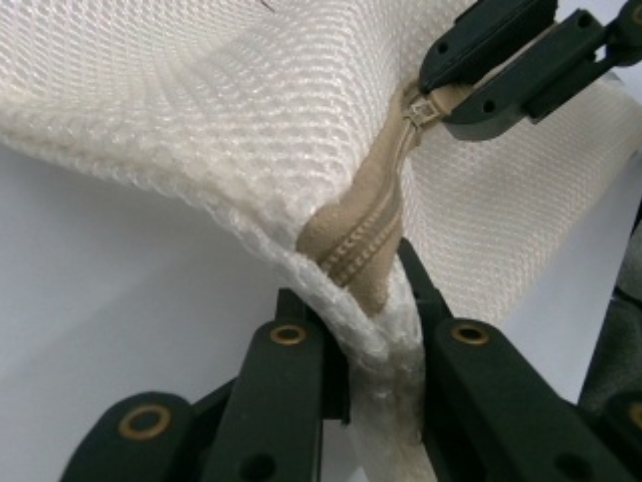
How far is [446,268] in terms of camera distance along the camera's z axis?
0.501 feet

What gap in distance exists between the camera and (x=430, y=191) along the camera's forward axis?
0.538 feet

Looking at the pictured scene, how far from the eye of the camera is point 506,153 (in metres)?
0.182

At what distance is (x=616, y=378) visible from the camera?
0.247 metres

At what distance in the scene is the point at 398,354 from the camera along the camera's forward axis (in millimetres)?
71

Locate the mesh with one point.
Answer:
(185, 99)

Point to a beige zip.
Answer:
(366, 219)

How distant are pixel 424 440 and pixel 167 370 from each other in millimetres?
76

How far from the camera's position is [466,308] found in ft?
0.492

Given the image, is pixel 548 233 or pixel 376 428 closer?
pixel 376 428

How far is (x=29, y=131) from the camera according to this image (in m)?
0.088

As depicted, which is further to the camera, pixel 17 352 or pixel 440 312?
pixel 17 352

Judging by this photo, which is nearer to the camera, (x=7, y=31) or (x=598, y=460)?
(x=598, y=460)

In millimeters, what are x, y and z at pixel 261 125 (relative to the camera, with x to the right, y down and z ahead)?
(-11, -22, 83)

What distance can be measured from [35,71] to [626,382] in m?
0.307

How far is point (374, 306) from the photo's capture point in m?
0.073

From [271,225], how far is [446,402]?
0.129 feet

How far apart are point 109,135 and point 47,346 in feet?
0.214

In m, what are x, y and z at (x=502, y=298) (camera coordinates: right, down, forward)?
(0.066, 0.021, 0.161)
